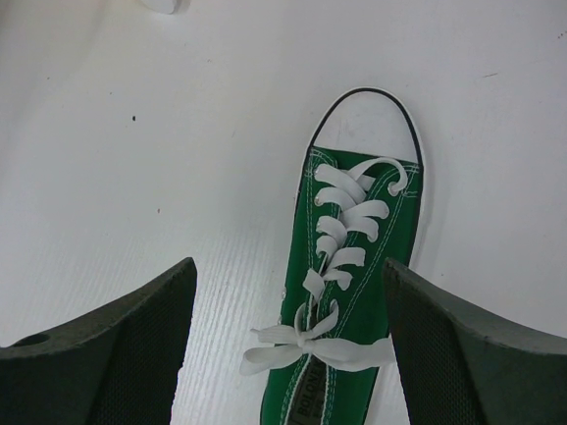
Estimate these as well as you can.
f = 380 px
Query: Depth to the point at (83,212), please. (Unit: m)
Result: 0.322 metres
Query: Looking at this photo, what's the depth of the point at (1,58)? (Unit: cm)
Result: 37.2 centimetres
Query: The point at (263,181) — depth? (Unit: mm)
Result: 302 millimetres
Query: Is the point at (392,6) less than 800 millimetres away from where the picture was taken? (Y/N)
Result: Y
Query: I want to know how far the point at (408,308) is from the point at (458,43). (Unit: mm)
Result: 268 millimetres
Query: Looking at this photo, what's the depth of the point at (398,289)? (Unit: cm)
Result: 12.4 centimetres
